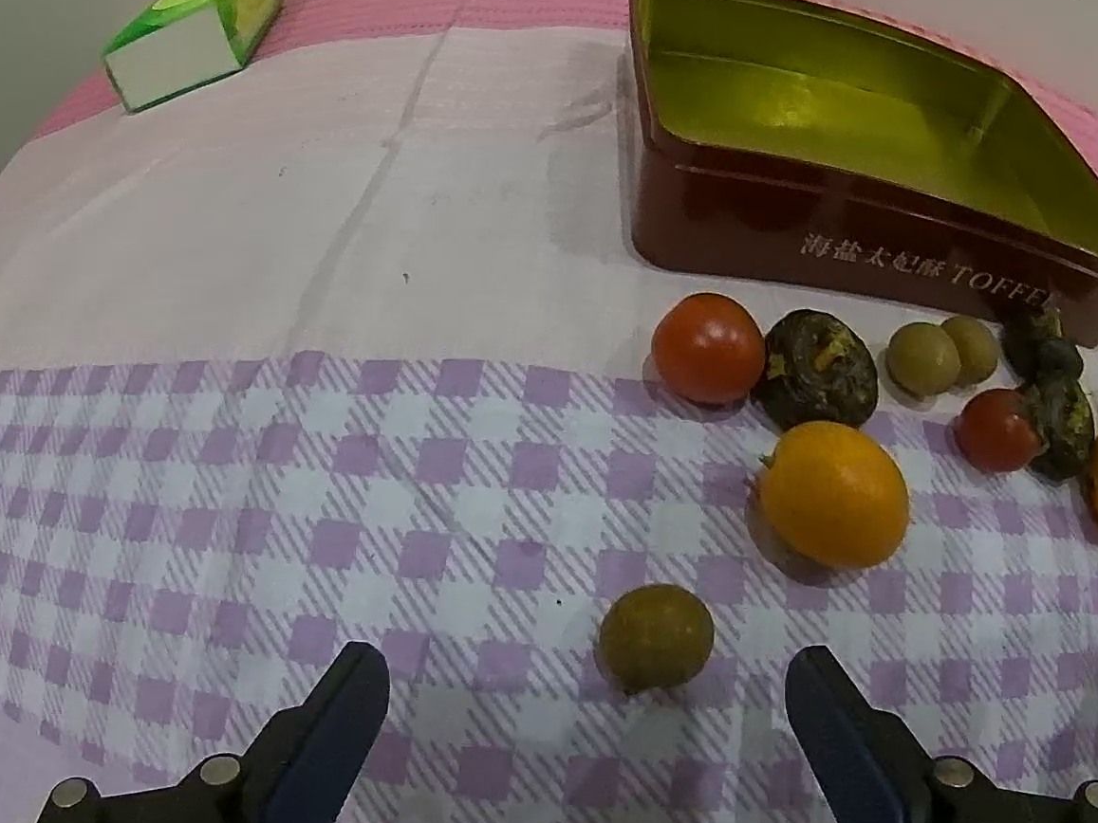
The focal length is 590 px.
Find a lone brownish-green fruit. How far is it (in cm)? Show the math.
Position in the image: (658, 638)
Edges: (595, 647), (714, 628)
Size in the image = √((714 - 595)² + (647 - 628)²) = 121 px
True size ≈ 2.7 cm
Depth = focal length · true size / size in the image = 590 · 2.7 / 121 = 13.2 cm
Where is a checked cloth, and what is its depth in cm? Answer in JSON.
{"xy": [203, 494], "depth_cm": 15.2}
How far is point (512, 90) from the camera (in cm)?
23.1
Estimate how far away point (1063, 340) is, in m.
0.16
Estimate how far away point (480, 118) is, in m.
0.22
